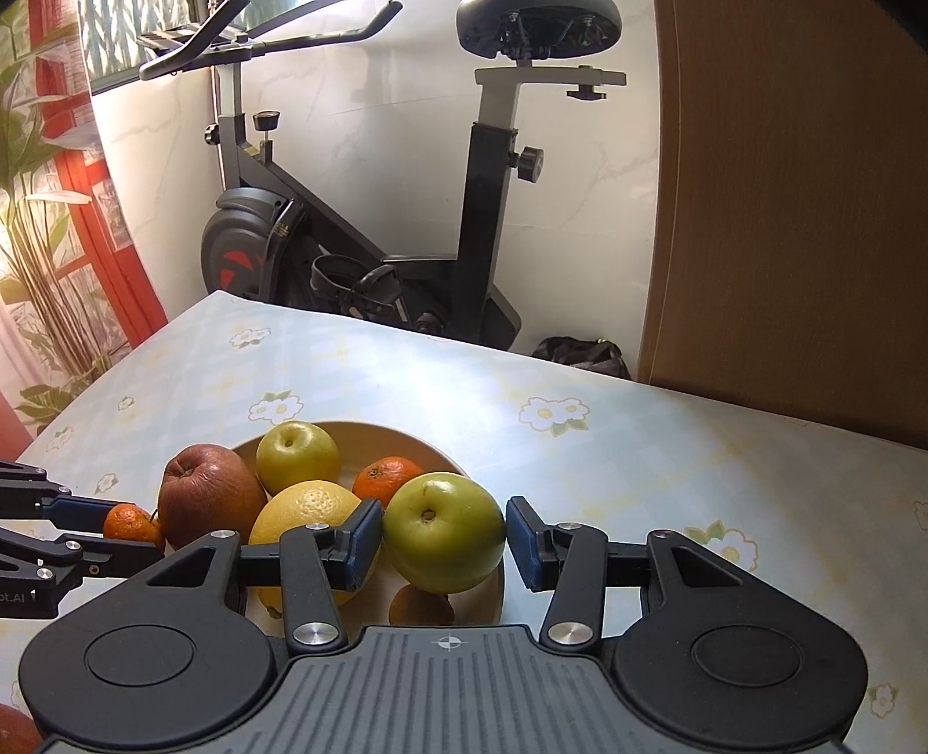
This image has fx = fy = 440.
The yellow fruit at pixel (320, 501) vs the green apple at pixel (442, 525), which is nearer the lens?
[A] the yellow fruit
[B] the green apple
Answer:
B
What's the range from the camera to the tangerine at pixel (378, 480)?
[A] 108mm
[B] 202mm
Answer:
B
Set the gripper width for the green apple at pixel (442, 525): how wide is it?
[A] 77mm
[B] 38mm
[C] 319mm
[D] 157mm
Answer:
B
